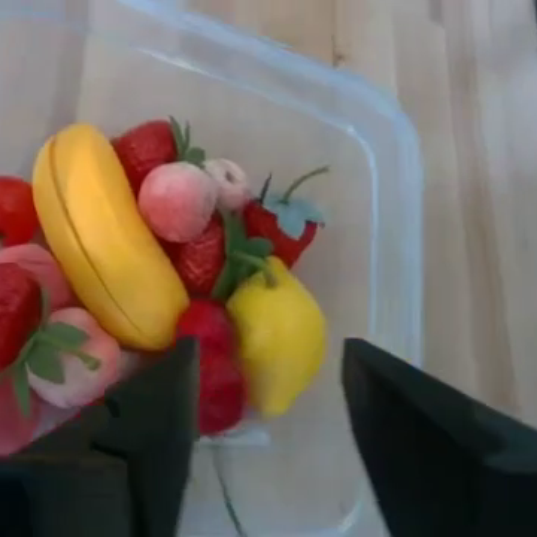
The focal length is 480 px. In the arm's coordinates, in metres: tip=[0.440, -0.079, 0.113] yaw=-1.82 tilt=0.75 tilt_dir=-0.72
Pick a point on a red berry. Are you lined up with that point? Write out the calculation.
Red berry: pixel (217, 358)
Where the gripper would land if it went straight down: (157, 388)
Gap right in the image ≈ 0.007 m
Gap up in the image ≈ 0.007 m
Image right, in the arm's axes = (cos(yaw), sin(yaw)) = (cos(-1.82), sin(-1.82)) = (-0.247, -0.969)
Image up, in the arm's axes = (-sin(yaw), cos(yaw)) = (0.969, -0.247)
Move = gap right * image right + gap up * image up = 0.007 * (-0.247, -0.969) + 0.007 * (0.969, -0.247) = (0.005, -0.009) m
New position = tip + move = (0.440, -0.079) + (0.005, -0.009) = (0.445, -0.088) m
Distance to move = sqrt(0.005^2 + (-0.009)^2) = 0.010 m
Lined up (within 0.02 m)? 0.010 < 0.02, so yes
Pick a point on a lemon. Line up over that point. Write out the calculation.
Lemon: pixel (279, 331)
Where the gripper would land if it went straight down: (157, 388)
Gap right in the image ≈ 0.034 m
Gap up in the image ≈ 0.018 m
Image right, in the arm's axes = (cos(yaw), sin(yaw)) = (cos(-1.82), sin(-1.82)) = (-0.247, -0.969)
Image up, in the arm's axes = (-sin(yaw), cos(yaw)) = (0.969, -0.247)
Move = gap right * image right + gap up * image up = 0.034 * (-0.247, -0.969) + 0.018 * (0.969, -0.247) = (0.009, -0.037) m
New position = tip + move = (0.440, -0.079) + (0.009, -0.037) = (0.449, -0.116) m
Distance to move = sqrt(0.009^2 + (-0.037)^2) = 0.038 m
Lined up before the move (within 0.02 m)? 0.038 >= 0.02, so no
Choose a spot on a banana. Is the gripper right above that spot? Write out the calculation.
Banana: pixel (102, 230)
Where the gripper would land if it went straight down: (157, 388)
Gap right in the image ≈ -0.033 m
Gap up in the image ≈ 0.046 m
Image right, in the arm's axes = (cos(yaw), sin(yaw)) = (cos(-1.82), sin(-1.82)) = (-0.247, -0.969)
Image up, in the arm's axes = (-sin(yaw), cos(yaw)) = (0.969, -0.247)
Move = gap right * image right + gap up * image up = -0.033 * (-0.247, -0.969) + 0.046 * (0.969, -0.247) = (0.053, 0.021) m
New position = tip + move = (0.440, -0.079) + (0.053, 0.021) = (0.493, -0.058) m
Distance to move = sqrt(0.053^2 + 0.021^2) = 0.057 m
Lined up (within 0.02 m)? 0.057 >= 0.02, so no
